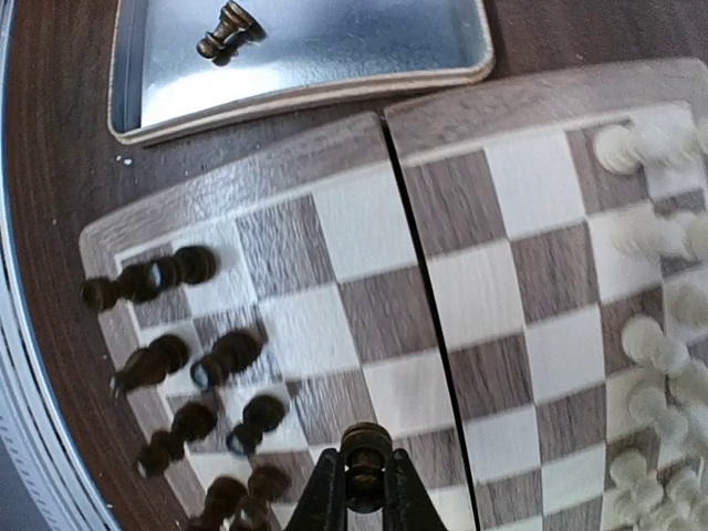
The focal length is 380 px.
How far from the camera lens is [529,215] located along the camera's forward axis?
4.44 inches

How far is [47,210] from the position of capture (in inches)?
6.66

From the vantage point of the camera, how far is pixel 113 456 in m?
0.186

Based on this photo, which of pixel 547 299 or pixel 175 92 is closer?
pixel 547 299

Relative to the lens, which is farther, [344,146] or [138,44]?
[138,44]

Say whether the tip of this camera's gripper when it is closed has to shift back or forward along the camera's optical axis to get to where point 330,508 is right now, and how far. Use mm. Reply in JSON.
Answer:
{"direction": "back", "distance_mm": 28}

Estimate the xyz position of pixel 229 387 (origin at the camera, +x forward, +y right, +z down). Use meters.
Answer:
(0.136, -0.051, 0.049)

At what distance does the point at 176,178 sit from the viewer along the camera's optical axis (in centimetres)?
15.5

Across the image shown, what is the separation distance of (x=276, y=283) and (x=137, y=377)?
0.059 metres

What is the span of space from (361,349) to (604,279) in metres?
0.089

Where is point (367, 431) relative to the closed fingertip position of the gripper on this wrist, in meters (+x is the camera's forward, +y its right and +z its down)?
(0.004, 0.001, -0.008)

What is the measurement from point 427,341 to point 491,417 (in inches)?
1.54

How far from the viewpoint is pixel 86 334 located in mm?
174

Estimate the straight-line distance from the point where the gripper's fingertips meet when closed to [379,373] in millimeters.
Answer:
38

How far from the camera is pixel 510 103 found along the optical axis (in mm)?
109

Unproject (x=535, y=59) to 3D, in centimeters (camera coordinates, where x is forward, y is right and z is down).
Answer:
(12.8, 7.3, -8.4)

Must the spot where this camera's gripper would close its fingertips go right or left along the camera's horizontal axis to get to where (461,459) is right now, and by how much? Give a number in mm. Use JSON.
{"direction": "right", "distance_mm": 37}

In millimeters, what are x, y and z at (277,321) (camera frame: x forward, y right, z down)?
(129, -29, 21)

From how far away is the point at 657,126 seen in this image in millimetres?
102

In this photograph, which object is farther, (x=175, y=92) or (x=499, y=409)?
(x=175, y=92)

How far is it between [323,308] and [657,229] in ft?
0.388

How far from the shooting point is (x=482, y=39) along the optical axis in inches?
4.80

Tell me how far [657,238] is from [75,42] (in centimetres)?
30.3

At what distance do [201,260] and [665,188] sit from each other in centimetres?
17.0

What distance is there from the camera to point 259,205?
12.4cm
